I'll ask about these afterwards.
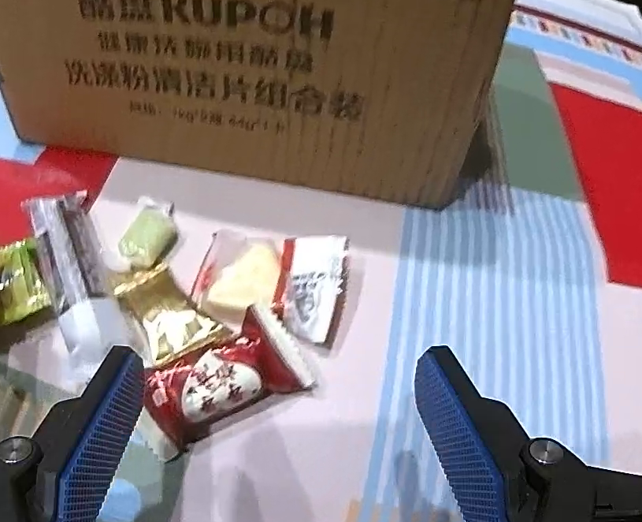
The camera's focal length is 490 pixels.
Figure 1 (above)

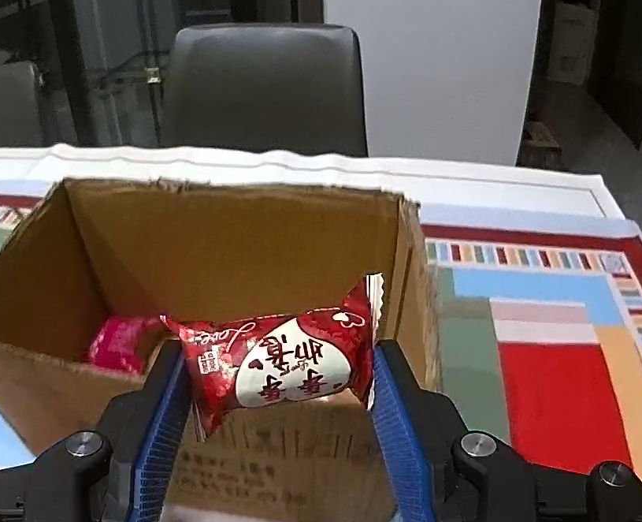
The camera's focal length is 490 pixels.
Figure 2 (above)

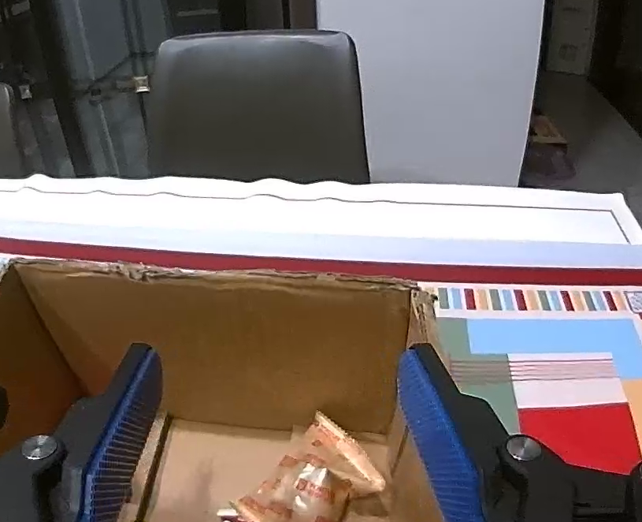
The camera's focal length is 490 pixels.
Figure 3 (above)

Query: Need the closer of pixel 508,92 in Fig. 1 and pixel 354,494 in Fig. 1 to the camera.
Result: Pixel 354,494 in Fig. 1
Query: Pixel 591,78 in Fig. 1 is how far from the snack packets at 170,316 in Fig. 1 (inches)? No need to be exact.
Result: 14 in
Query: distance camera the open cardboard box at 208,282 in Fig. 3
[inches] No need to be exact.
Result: 9 in
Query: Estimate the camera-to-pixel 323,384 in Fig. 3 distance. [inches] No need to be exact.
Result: 11 in
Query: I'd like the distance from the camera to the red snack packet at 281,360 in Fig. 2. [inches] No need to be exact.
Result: 4 in
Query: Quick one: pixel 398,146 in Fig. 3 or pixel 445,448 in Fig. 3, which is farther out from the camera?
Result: Pixel 398,146 in Fig. 3
